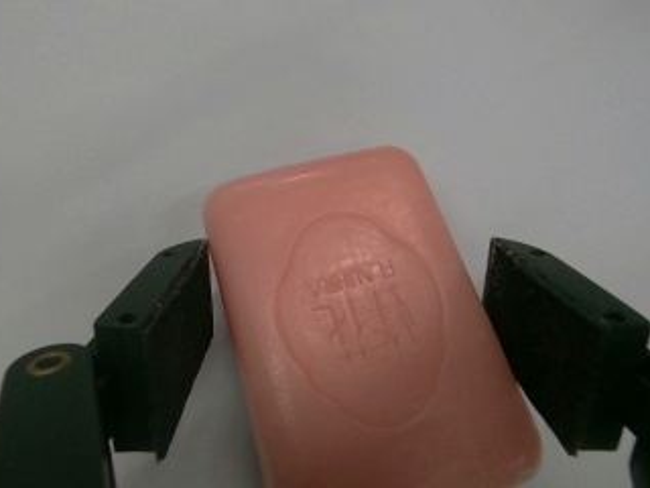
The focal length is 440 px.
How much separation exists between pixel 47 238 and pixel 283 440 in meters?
0.09

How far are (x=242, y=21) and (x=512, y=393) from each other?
0.14 m

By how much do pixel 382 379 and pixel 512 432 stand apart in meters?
0.02

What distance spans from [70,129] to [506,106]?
138 mm

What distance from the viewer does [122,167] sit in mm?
128

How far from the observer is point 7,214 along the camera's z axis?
4.74 inches

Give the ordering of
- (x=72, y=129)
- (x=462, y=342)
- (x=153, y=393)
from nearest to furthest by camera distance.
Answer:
(x=153, y=393)
(x=462, y=342)
(x=72, y=129)

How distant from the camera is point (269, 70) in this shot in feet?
0.47

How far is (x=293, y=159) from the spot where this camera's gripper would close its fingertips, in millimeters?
40

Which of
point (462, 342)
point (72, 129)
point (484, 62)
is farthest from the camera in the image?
point (484, 62)

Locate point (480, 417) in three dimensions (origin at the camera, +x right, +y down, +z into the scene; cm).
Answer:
(2.9, 3.3, 8.4)

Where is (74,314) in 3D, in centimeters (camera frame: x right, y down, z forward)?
(-6.6, 1.8, 11.2)

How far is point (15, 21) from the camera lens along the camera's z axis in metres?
0.14

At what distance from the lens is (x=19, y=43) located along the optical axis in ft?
0.47

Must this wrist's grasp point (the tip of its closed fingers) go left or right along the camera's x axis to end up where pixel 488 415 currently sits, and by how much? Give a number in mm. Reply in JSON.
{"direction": "right", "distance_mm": 27}

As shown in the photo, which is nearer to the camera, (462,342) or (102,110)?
(462,342)

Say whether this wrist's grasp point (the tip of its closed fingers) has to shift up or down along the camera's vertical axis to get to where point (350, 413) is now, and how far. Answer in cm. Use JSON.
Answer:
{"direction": "down", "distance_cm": 2.4}

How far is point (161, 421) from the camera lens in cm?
6.9

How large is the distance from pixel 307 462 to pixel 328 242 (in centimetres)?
4.3

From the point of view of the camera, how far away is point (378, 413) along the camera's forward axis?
8.3cm

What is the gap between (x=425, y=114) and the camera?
142 millimetres

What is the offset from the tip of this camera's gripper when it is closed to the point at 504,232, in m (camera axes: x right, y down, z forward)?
(0.048, -0.011, 0.015)

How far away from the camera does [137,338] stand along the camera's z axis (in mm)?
62

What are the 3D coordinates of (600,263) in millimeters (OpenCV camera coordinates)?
(77, 5, 128)

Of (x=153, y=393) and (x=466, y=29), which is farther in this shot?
(x=466, y=29)

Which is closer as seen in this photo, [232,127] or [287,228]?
[287,228]

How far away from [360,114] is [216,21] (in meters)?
0.06
